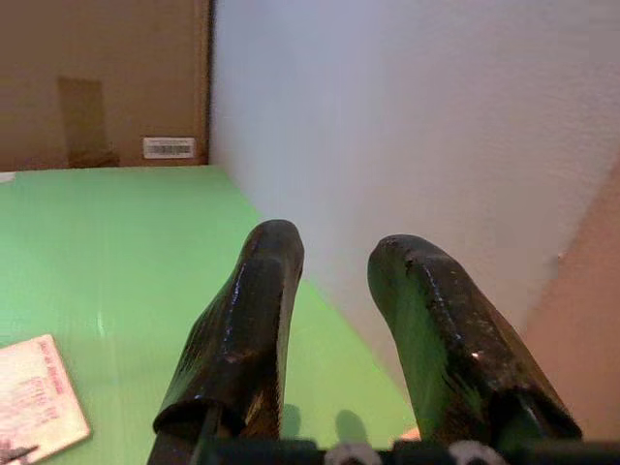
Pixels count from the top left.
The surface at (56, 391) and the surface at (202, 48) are 46.8 centimetres apart.
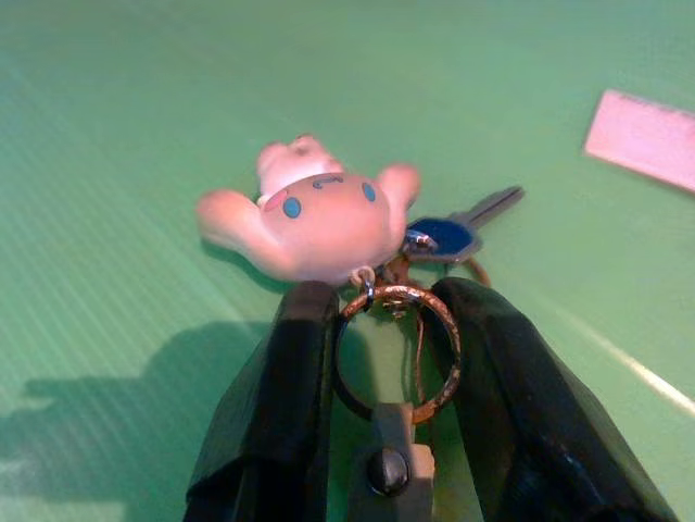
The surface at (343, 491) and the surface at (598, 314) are 8.2 centimetres apart.
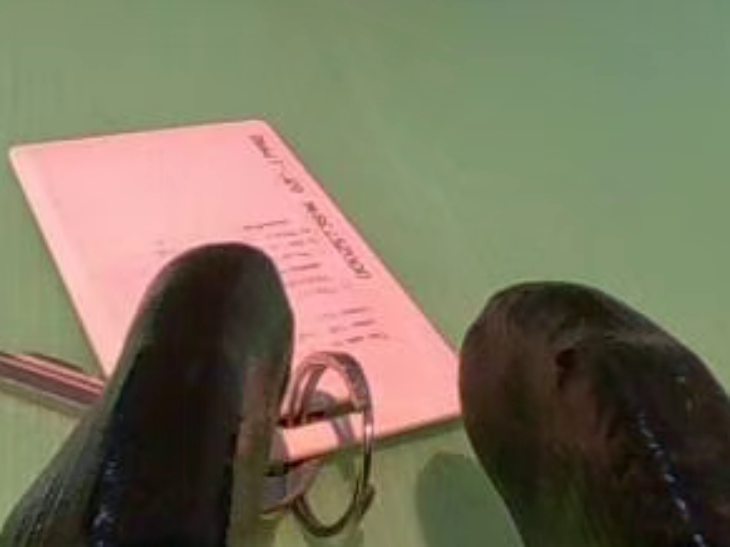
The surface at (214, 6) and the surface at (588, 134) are 9.7 centimetres apart.
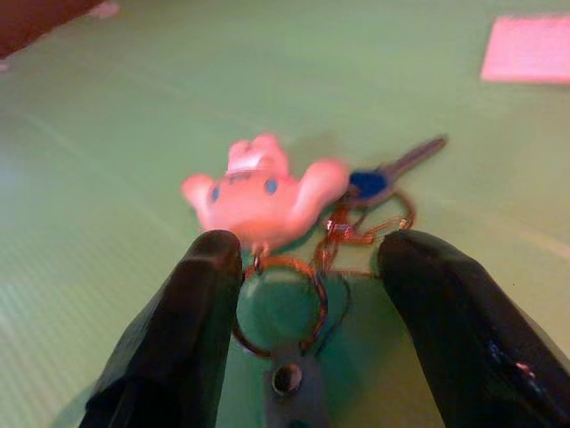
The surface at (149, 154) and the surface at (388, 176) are 11.3 centimetres apart.
